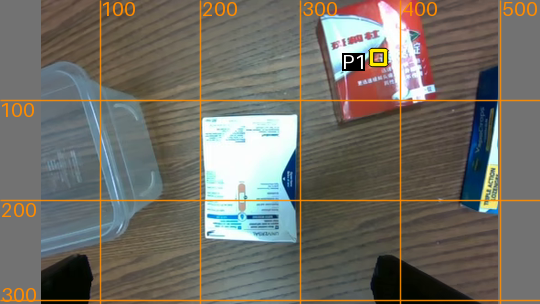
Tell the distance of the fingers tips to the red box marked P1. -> 214 millimetres
